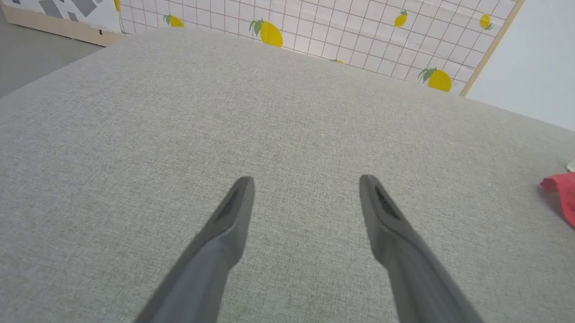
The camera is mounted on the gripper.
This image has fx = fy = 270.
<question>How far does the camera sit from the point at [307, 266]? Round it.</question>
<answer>Its depth is about 16 centimeters.</answer>
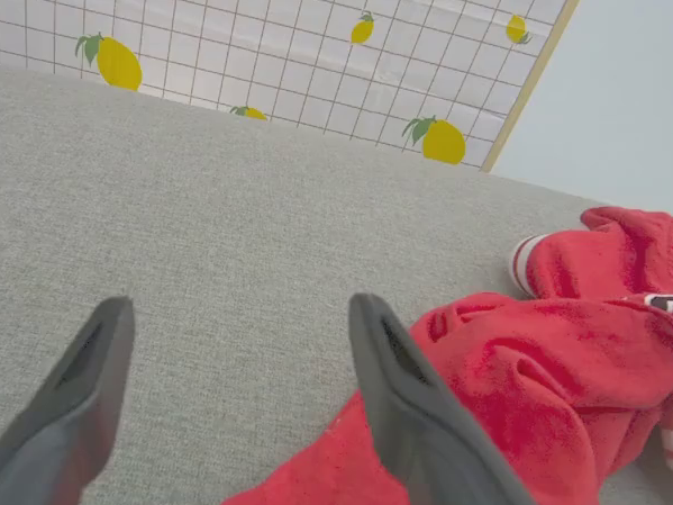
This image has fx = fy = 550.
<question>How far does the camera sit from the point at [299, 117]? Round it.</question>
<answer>Its depth is about 97 centimeters.</answer>
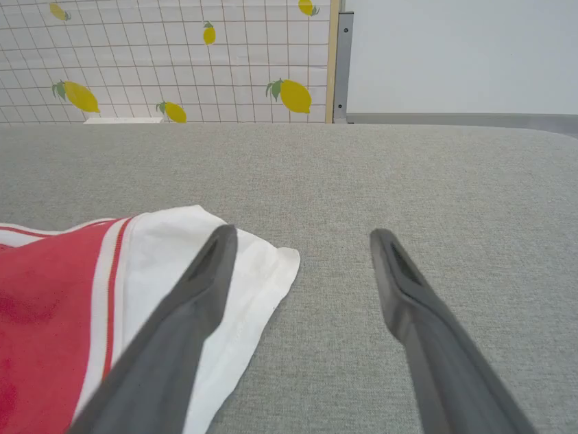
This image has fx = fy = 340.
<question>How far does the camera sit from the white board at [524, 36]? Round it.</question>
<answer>Its depth is about 89 centimeters.</answer>
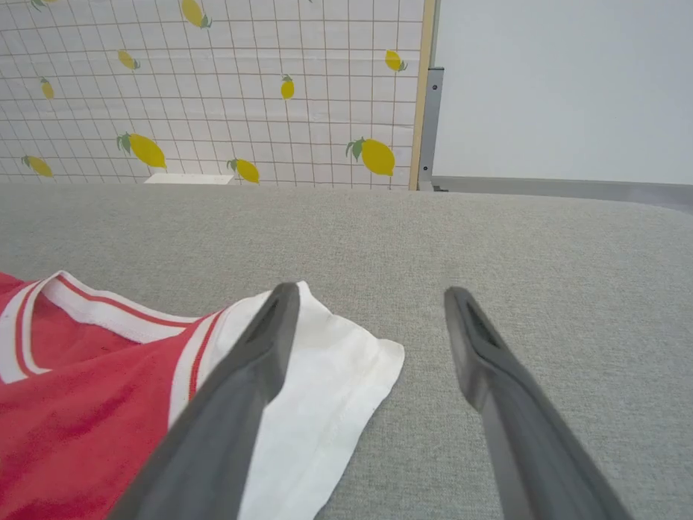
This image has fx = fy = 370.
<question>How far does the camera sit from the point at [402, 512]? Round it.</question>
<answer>Its depth is about 16 centimeters.</answer>
